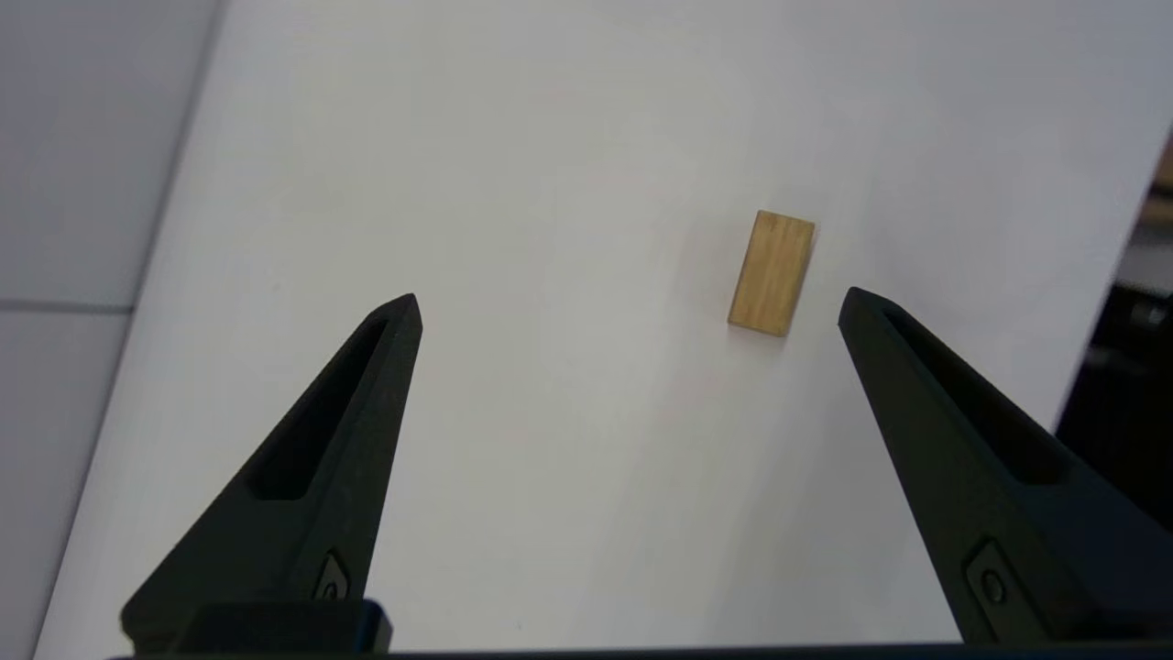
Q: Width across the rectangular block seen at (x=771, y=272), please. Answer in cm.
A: Approx. 3.0 cm
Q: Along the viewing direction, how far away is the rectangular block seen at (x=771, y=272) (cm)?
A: Approx. 29.4 cm
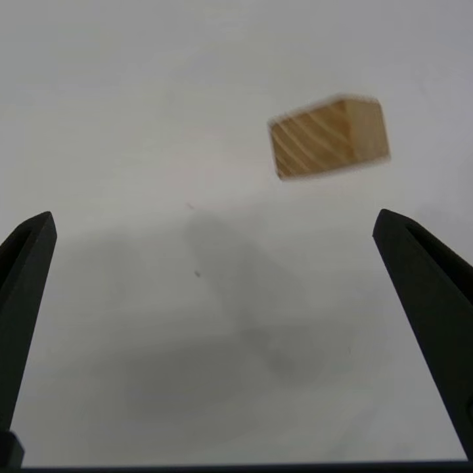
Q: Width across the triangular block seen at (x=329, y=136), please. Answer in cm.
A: Approx. 2.7 cm
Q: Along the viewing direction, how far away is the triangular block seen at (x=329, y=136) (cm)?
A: Approx. 16.4 cm
